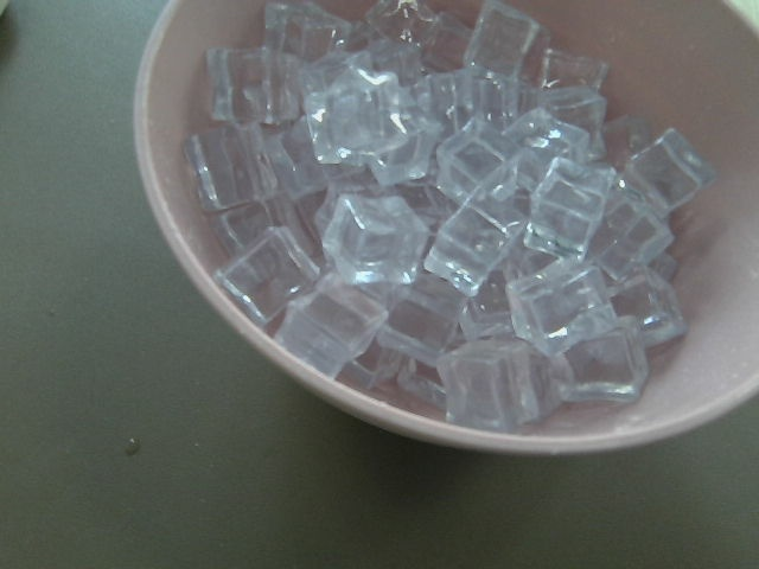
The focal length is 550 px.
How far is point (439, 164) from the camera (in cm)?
20.1
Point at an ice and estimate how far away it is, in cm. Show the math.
Location: (375, 236)
Edge pixels: (324, 238), (426, 240)
Span in the image = sqrt((426 - 324)^2 + (240 - 238)^2) = 102 px
Physical span: about 3.5 cm
Distance from the camera = focal length * physical span / span in the image = 550 * 3.5 / 102 = 18.9 cm
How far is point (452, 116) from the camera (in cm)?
21.1
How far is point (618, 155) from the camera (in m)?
0.22
